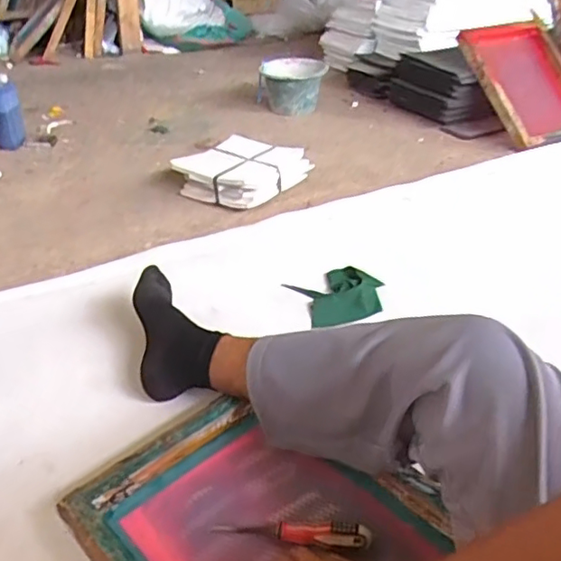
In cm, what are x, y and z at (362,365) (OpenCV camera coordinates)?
(9.4, 9.7, 67.1)

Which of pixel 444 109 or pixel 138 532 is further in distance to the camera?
pixel 444 109

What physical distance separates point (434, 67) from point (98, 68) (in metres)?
1.260

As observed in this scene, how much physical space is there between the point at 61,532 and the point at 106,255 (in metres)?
0.674

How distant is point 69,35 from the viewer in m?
2.299

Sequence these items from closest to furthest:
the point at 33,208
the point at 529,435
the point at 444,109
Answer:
the point at 529,435
the point at 33,208
the point at 444,109

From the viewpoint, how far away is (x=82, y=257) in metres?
1.228

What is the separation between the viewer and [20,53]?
2223 millimetres

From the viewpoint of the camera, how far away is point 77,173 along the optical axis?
1463 millimetres

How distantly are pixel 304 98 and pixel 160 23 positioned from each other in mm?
881

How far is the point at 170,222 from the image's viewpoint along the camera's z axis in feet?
4.302

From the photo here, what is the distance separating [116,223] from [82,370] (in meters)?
0.482

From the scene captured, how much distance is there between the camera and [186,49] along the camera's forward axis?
2.360 m

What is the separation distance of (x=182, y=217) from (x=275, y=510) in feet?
2.657

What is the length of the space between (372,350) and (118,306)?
0.523 meters

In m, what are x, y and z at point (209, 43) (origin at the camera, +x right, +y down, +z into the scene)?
(-0.291, -0.963, 2.363)

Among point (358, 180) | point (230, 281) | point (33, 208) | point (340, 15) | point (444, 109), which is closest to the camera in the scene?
point (230, 281)

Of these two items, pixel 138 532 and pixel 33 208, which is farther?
pixel 33 208

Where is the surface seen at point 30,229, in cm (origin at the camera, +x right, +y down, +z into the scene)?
(-55.7, -11.5, 127.7)

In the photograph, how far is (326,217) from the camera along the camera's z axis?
4.651ft

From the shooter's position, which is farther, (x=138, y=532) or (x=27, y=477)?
(x=27, y=477)

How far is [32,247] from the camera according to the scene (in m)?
1.234

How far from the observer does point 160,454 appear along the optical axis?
0.726 meters
